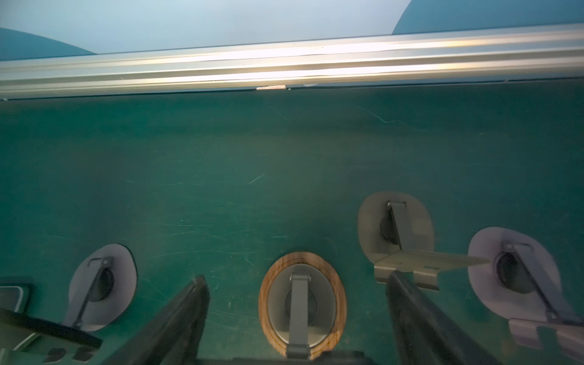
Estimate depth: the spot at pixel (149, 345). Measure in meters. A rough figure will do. 0.06 m
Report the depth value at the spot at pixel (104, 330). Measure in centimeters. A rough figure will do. 23 cm
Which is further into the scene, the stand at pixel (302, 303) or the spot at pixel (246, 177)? the spot at pixel (246, 177)
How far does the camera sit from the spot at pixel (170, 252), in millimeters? 254 mm
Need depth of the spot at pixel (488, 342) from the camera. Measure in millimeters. 196 mm
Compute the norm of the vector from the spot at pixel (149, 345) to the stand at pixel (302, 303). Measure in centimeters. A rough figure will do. 15 cm
